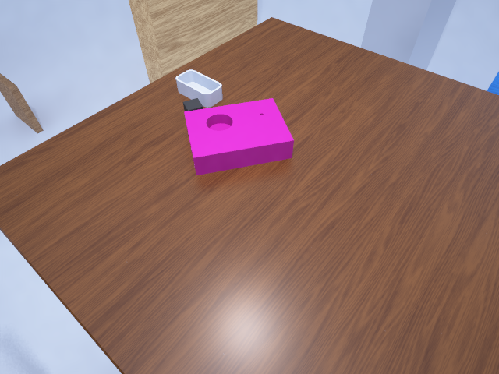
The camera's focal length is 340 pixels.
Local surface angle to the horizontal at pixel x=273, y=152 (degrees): 90 degrees
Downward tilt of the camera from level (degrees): 49 degrees
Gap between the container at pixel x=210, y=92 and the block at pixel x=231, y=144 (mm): 50 millimetres
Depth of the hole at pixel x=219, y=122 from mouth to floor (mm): 18 millimetres
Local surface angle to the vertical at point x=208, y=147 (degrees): 90 degrees
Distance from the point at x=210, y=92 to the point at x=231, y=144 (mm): 147 millimetres
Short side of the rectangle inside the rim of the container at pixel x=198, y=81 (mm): 36 millimetres
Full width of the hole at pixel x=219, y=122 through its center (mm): 40 millimetres
